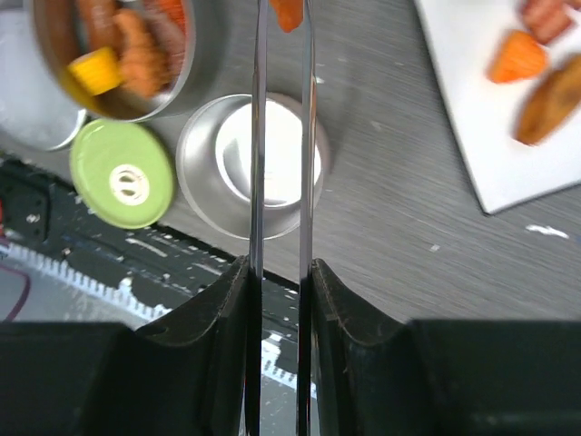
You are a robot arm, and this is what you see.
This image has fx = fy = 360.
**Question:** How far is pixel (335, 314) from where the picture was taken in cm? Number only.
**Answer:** 8.6

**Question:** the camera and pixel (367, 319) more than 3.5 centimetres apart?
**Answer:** yes

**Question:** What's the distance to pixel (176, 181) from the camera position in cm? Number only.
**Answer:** 36.2

